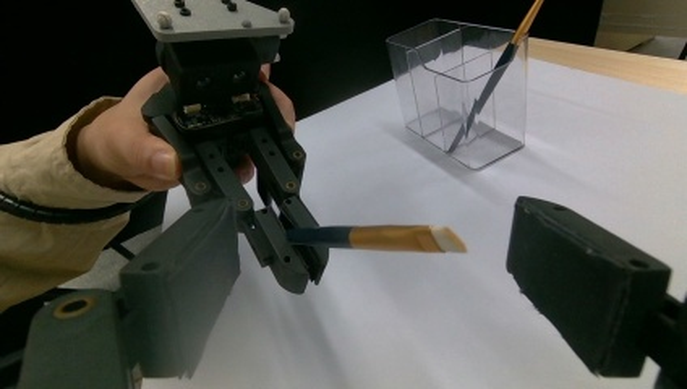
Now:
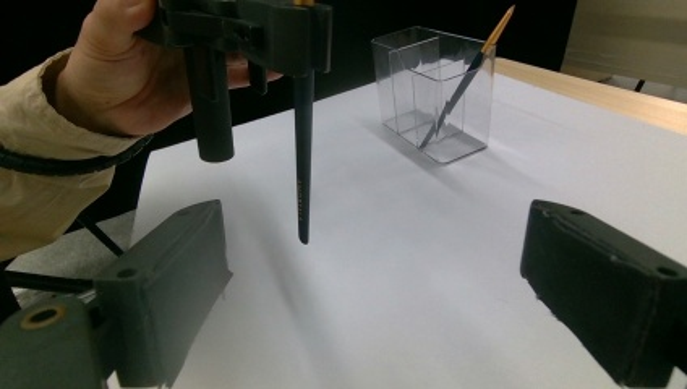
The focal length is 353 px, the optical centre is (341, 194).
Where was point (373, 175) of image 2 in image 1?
[399, 187]
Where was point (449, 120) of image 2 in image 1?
[479, 119]
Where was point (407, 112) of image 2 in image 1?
[431, 111]
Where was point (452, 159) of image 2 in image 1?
[486, 163]
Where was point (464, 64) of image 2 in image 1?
[491, 58]
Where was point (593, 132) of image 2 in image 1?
[650, 118]
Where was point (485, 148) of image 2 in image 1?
[522, 147]
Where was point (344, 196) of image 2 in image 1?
[369, 214]
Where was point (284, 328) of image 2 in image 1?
[313, 372]
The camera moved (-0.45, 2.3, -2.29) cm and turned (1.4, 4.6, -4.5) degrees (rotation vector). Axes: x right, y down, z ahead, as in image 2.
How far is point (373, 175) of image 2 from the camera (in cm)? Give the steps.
Same point in image 1: (399, 187)
Lens distortion: small
Without the rotation = (399, 187) rotated by (-1.4, -4.6, 4.5) degrees = (370, 199)
Shift in y = 199 - 175 = 24 px
Pixels from centre = 199 - 194 = 5 px
Depth = (focal length * move down - pixels from centre * move ahead) / shift = (353 * 2.3 - 5 * (-2.29)) / 24 = (811.9 - (-11.45)) / 24 = 823.35 / 24 = 34.3 cm
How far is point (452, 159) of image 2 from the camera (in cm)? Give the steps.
Same point in image 1: (486, 163)
Lens distortion: small
Without the rotation = (486, 163) rotated by (-1.4, -4.6, 4.5) degrees = (455, 182)
Shift in y = 182 - 159 = 23 px
Pixels from centre = 182 - 194 = -12 px
Depth = (focal length * move down - pixels from centre * move ahead) / shift = (353 * 2.3 - (-12) * (-2.29)) / 23 = (811.9 - 27.48) / 23 = 784.42 / 23 = 34.1 cm
